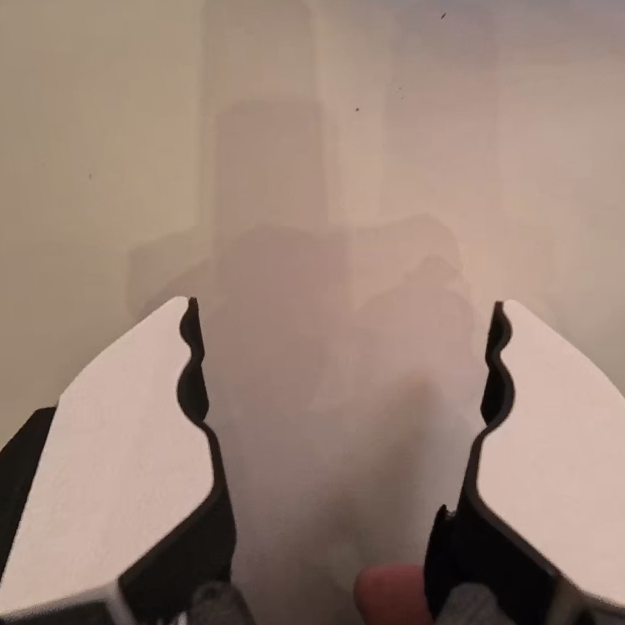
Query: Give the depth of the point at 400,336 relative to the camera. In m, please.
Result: 0.17 m.
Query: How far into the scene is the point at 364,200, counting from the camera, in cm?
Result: It's 19 cm away.
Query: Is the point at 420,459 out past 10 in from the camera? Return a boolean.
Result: false
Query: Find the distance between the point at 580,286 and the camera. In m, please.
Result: Looks like 0.19 m.
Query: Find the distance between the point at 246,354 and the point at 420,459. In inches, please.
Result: Straight line: 3 in.
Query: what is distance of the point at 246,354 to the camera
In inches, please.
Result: Maybe 6 in.
